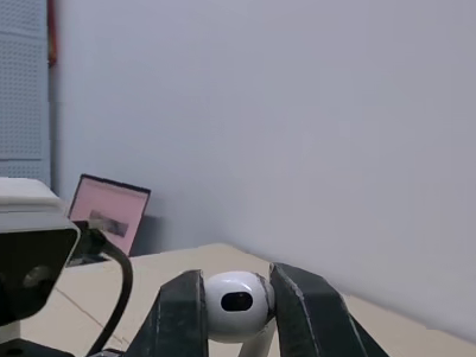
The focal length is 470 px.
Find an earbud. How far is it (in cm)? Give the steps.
Pixel: (239, 297)
Opposite edges: (239, 272), (239, 342)
Apparent span = 342 - 272 = 70 px
Actual span ~ 1.5 cm
Distance from the camera = focal length * actual span / apparent span = 470 * 1.5 / 70 = 10.1 cm
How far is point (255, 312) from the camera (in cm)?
9.8
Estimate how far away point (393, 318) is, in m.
0.640
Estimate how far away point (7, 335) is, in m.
0.166
